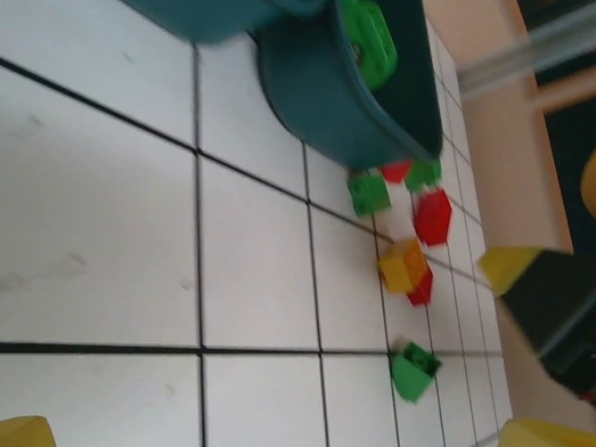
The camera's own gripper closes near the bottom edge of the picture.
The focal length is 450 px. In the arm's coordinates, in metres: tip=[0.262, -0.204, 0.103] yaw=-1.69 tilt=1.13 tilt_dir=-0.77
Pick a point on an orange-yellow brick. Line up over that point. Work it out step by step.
Orange-yellow brick: pixel (403, 267)
Where the gripper would land: (51, 436)
Error right in the picture: about 0.252 m
Error up in the picture: about 0.128 m
Picture right, in the arm's axes = (cos(yaw), sin(yaw)) = (cos(-1.69), sin(-1.69)) = (-0.119, -0.993)
Picture up, in the arm's axes = (-sin(yaw), cos(yaw)) = (0.993, -0.119)
Move = error right * picture right + error up * picture up = 0.252 * (-0.119, -0.993) + 0.128 * (0.993, -0.119) = (0.097, -0.265) m
Target = tip + move = (0.262, -0.204) + (0.097, -0.265) = (0.359, -0.469) m
Length of the move = sqrt(0.097^2 + (-0.265)^2) = 0.282 m
Lined up before moving (within 0.02 m)? 0.282 >= 0.02, so no
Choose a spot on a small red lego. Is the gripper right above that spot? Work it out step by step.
Small red lego: pixel (432, 221)
Where the gripper would land: (51, 436)
Error right in the picture: about 0.346 m
Error up in the picture: about 0.205 m
Picture right, in the arm's axes = (cos(yaw), sin(yaw)) = (cos(-1.69), sin(-1.69)) = (-0.119, -0.993)
Picture up, in the arm's axes = (-sin(yaw), cos(yaw)) = (0.993, -0.119)
Move = error right * picture right + error up * picture up = 0.346 * (-0.119, -0.993) + 0.205 * (0.993, -0.119) = (0.162, -0.368) m
Target = tip + move = (0.262, -0.204) + (0.162, -0.368) = (0.424, -0.572) m
Length of the move = sqrt(0.162^2 + (-0.368)^2) = 0.402 m
Lined up (within 0.02 m)? 0.402 >= 0.02, so no
